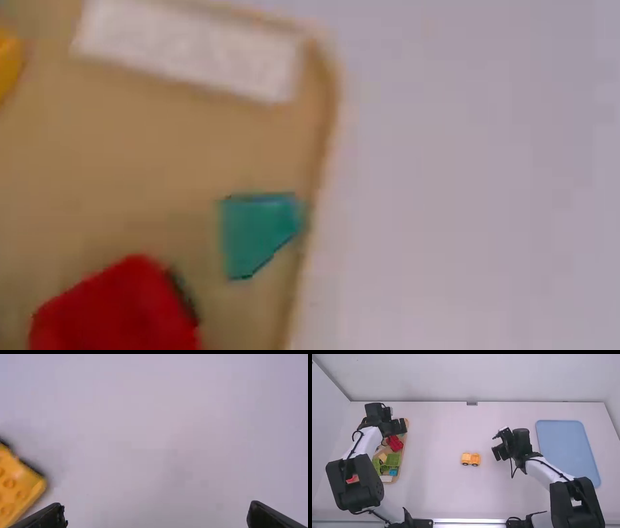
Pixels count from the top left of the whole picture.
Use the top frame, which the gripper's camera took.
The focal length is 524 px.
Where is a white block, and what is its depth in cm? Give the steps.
Position in the image: (190, 41)
Edge pixels: (81, 16), (297, 75)
Apparent span = √((297 - 81)² + (75 - 16)²) = 224 px
Actual span ≈ 10.0 cm
Depth = focal length · actual span / apparent span = 524 · 10.0 / 224 = 23.4 cm
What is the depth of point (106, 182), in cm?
23.1
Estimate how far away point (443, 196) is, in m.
0.240
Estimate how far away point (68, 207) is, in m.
0.228
